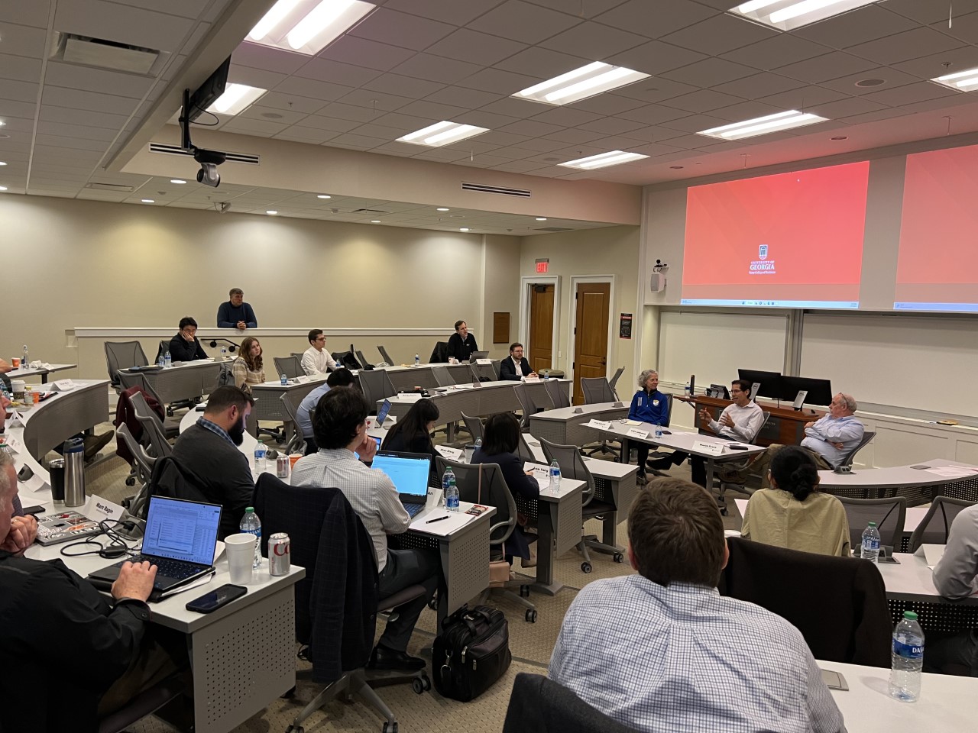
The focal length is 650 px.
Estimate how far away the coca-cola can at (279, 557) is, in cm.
256.2
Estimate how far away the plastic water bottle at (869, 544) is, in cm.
309.8
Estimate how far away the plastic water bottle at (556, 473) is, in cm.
436.3
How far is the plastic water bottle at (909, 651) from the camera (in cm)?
195.8
